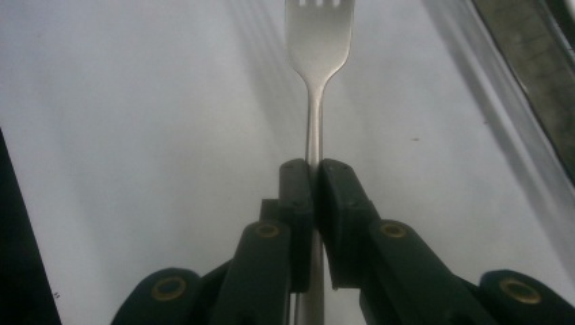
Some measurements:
which farther the spot at (417, 61) or the silver metal fork @ (319, 41) = spot at (417, 61)
depth to the spot at (125, 90) (millimetres) = 157
the spot at (430, 297) range from camera (millimetres) = 48
the spot at (208, 81) depth (millimetres) = 157
the spot at (530, 176) depth from viewpoint (millimetres) = 150
the spot at (460, 184) distance from lens (millimetres) = 150
the spot at (152, 259) depth (millimetres) = 147
